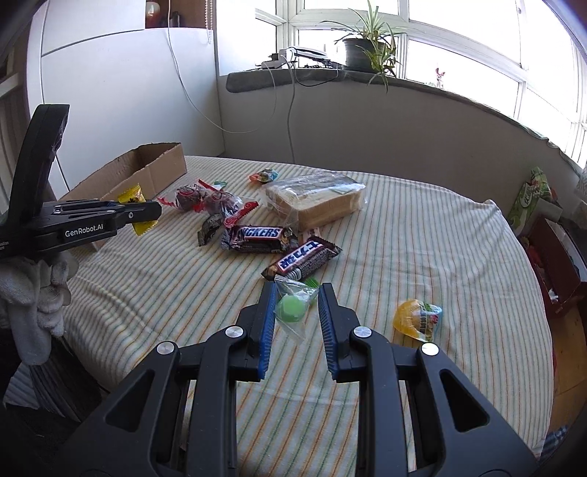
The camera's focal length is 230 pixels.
Input: Find the distance between the half-hidden green candy at pixel 290,309 and the camera. No need to be exact.
Output: 107 millimetres.
Input: Which of pixel 327,78 and pixel 447,76 is the camera farther from?
Output: Pixel 447,76.
Input: What is the direct line distance between pixel 241,124 and the half-hidden green candy at pixel 290,309? No need to be exact.
Output: 806 millimetres.
Input: Which object, pixel 300,134 or pixel 277,332, has more distance to the camera?
Output: Pixel 300,134.
Input: Tell me the distance from the camera to pixel 241,124. No need to be exact.
Output: 757 millimetres.
Input: Which one is deeper in the image, pixel 379,259 or pixel 204,128?
Output: Pixel 204,128.
